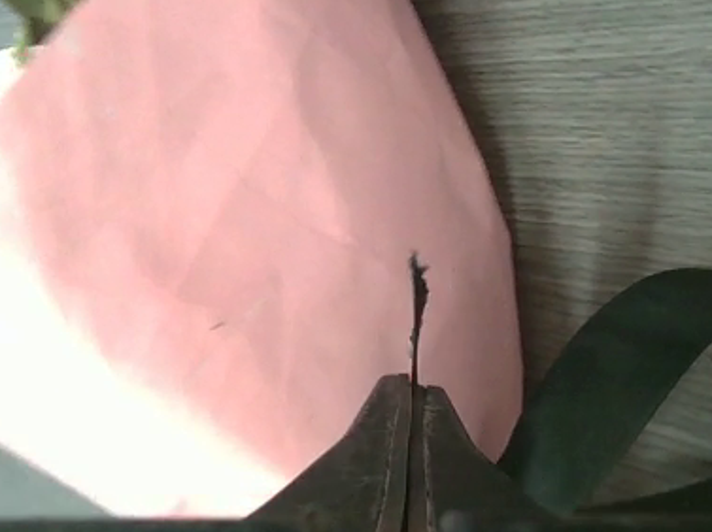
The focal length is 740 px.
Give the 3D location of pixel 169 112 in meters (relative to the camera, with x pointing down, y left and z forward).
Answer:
(-0.031, 0.038, 0.158)

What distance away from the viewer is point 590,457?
0.594 ft

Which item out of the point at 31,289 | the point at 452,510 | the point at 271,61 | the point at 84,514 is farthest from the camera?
the point at 84,514

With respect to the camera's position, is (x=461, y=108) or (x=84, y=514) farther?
(x=84, y=514)

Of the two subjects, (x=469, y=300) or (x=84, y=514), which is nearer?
(x=469, y=300)

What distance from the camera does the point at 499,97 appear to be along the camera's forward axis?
0.718ft

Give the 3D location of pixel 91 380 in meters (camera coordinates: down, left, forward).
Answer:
(0.022, 0.051, 0.147)

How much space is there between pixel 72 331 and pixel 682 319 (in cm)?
13.7

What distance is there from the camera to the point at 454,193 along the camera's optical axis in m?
0.19

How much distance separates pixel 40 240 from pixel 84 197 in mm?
12

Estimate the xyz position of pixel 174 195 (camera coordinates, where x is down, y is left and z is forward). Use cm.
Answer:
(-1.4, 3.7, 15.6)

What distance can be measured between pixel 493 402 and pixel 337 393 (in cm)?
5.0

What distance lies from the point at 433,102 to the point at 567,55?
4.0 cm

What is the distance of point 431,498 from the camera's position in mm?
84

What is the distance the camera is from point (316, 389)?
0.516 ft

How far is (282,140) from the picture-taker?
0.17m

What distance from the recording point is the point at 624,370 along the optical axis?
181mm

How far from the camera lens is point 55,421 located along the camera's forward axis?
0.15 m

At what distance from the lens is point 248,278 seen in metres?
0.16

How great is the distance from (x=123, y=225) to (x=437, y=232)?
7.3cm

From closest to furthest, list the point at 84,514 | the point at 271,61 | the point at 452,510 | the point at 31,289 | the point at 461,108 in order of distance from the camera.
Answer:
the point at 452,510
the point at 31,289
the point at 271,61
the point at 461,108
the point at 84,514
